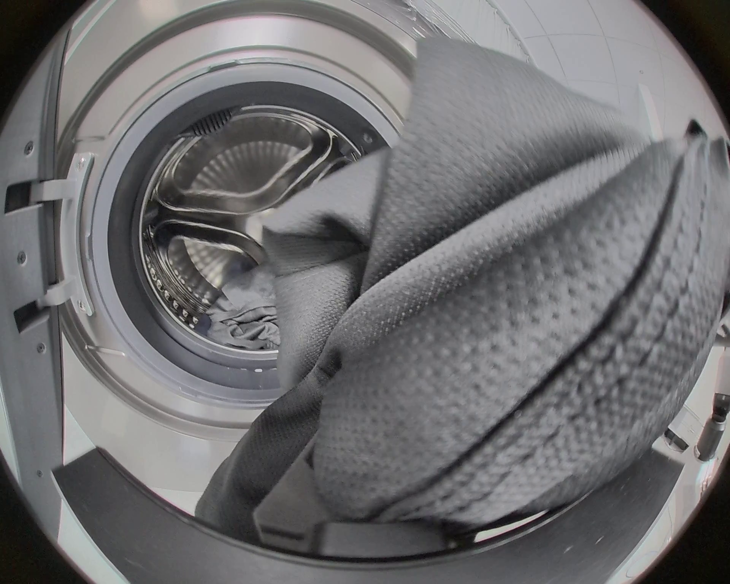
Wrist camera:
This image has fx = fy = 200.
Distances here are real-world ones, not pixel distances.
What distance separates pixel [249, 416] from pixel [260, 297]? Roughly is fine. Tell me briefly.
Around 17 cm.
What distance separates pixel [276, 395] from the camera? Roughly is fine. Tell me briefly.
Close to 20 cm.
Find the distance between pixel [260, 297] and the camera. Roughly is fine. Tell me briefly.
Looks like 28 cm.
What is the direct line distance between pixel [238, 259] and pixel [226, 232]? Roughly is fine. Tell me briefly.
It's about 6 cm.
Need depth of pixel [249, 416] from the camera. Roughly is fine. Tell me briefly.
19 cm.
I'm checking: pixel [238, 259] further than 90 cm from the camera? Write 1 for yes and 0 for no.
0
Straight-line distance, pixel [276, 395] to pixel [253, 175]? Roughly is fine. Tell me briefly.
I get 39 cm.
